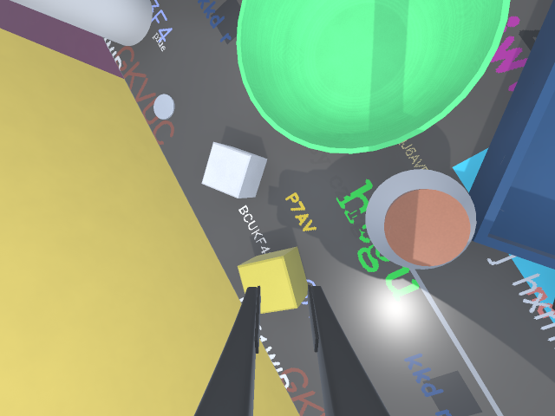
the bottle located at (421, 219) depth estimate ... 11.6 cm
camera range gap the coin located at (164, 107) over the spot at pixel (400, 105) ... 7.5 cm
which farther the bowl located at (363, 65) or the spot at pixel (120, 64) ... the spot at pixel (120, 64)
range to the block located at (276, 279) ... 20.7 cm
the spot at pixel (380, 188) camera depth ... 14.7 cm
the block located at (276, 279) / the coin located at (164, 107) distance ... 18.6 cm
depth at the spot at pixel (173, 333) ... 58.7 cm
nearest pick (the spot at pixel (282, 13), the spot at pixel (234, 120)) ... the spot at pixel (282, 13)
